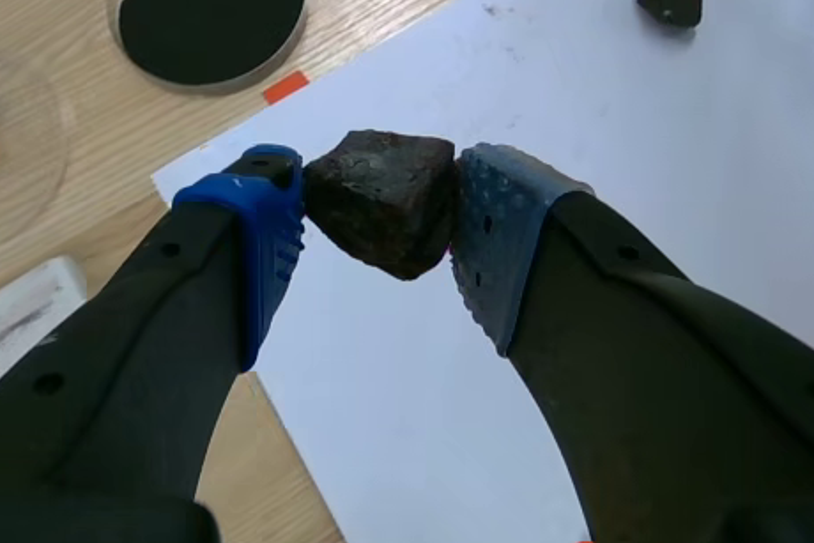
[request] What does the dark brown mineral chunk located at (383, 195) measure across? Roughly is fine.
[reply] around 0.03 m
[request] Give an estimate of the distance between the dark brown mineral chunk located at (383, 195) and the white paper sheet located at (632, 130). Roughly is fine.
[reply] around 0.19 m
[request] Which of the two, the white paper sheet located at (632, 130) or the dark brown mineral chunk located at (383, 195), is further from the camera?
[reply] the white paper sheet
